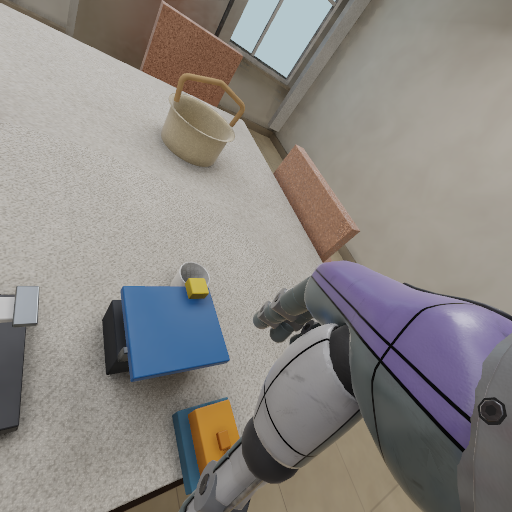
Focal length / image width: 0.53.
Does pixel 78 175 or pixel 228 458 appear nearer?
pixel 228 458

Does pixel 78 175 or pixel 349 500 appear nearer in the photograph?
pixel 78 175

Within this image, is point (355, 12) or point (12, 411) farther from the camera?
point (355, 12)

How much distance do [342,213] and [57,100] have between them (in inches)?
34.28

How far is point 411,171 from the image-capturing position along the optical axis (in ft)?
7.936

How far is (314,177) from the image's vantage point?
106.4cm

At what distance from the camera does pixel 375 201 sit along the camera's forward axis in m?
2.645

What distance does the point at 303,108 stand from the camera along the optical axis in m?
3.444

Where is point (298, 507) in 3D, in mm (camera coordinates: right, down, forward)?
(174, 1028, 1159)

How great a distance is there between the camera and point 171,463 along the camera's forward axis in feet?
1.286

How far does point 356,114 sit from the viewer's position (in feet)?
9.427

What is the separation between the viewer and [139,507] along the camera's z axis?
2.926ft

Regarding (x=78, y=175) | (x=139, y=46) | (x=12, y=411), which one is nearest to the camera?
(x=12, y=411)

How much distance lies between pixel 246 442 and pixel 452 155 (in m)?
2.724

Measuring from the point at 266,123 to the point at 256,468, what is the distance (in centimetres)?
403.8

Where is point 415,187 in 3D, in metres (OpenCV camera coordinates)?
(1.340, -0.576, 2.384)

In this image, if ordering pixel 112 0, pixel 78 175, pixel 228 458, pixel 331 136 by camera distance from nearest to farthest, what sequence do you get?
pixel 228 458
pixel 78 175
pixel 112 0
pixel 331 136

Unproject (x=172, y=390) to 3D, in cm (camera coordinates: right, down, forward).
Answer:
(-13.3, 21.4, 45.1)

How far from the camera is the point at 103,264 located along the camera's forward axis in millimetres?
517

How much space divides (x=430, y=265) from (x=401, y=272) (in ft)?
0.753

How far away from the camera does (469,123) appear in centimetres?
212.6

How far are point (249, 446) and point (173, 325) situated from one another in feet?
1.093

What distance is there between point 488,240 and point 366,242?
0.908 metres
